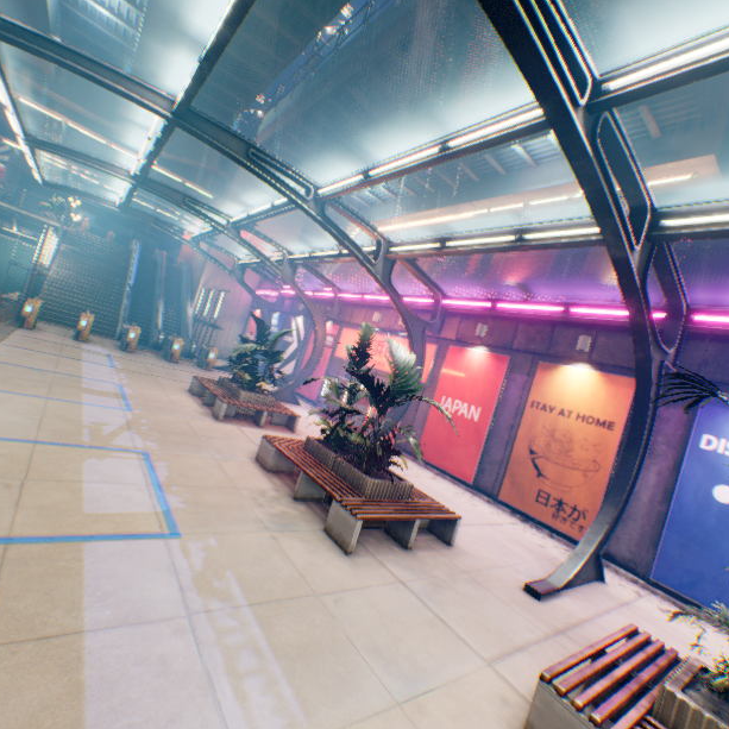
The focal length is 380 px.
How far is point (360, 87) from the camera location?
59.8 feet

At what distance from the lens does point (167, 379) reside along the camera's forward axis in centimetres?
1525

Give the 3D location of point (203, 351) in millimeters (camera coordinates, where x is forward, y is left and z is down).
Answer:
(22492, 9415, -798)

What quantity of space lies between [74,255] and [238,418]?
73.2 feet

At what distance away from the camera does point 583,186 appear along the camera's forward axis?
17.5 ft

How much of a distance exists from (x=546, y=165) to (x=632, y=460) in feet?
53.5

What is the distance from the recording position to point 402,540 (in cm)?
678

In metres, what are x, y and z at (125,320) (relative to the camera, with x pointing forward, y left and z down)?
(22.89, 14.25, -2.66)

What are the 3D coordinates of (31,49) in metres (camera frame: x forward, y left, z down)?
(6.76, 5.91, -5.60)

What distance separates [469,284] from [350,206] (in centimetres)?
2002

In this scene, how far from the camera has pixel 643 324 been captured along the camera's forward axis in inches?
276

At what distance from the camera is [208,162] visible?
2838 cm

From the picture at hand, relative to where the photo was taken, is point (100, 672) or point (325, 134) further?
point (325, 134)

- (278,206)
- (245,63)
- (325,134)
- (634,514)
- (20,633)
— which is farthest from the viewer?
(325,134)

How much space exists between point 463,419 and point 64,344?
16.4 meters

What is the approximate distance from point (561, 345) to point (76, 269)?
95.4 ft

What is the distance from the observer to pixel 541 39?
402cm

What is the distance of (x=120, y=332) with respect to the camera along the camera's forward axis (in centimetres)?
2241

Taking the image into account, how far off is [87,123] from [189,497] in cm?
3046

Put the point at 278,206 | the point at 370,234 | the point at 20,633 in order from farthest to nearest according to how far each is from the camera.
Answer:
the point at 278,206, the point at 370,234, the point at 20,633

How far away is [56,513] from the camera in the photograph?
15.5 feet

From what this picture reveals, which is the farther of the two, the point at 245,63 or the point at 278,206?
the point at 245,63

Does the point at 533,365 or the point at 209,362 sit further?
the point at 209,362
